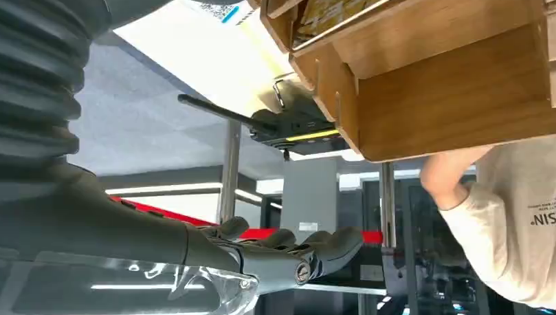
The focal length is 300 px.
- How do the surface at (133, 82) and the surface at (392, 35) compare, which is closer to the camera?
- The surface at (392, 35)
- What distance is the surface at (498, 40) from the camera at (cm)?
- 15.9 cm
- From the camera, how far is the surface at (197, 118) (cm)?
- 224.8 cm
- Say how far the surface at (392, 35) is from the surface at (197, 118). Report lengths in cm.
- 219.5 cm
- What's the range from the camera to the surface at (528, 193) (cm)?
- 61.0 cm
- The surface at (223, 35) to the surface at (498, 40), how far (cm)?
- 21.6 cm
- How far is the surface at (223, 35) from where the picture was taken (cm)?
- 28.2 cm
